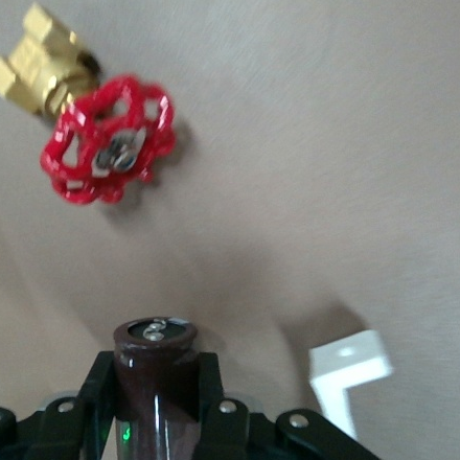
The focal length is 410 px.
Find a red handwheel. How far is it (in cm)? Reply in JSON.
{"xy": [117, 145], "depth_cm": 13.4}
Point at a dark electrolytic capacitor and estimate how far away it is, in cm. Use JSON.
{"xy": [156, 357], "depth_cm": 13.3}
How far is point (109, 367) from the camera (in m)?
0.147
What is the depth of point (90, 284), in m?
0.182
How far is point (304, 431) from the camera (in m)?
0.105
